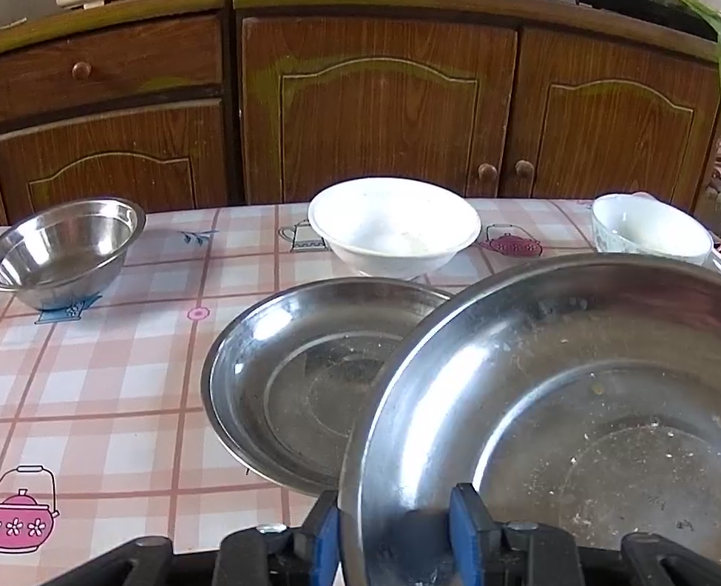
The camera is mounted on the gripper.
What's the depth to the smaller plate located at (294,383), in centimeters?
The smaller plate located at (294,383) sits about 37.7 centimeters away.
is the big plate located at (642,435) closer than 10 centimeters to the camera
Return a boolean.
false
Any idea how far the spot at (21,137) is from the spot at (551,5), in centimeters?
Straight line: 77.0 centimeters.
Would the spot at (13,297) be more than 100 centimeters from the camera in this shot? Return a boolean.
false
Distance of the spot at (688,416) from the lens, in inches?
7.1 inches or so.
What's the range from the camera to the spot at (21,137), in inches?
Roughly 27.1 inches.
